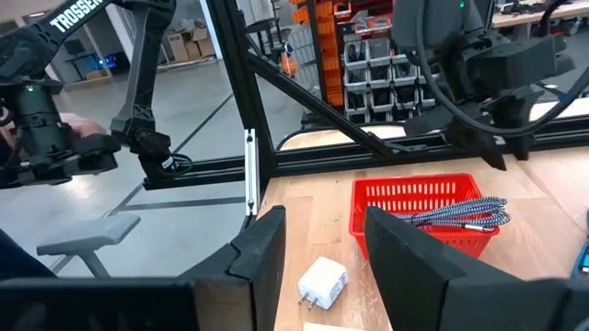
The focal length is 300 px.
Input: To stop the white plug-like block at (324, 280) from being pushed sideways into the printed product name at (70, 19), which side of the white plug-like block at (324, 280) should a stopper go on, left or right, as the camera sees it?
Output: left
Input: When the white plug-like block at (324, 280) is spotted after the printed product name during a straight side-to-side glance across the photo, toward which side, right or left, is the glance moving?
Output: right
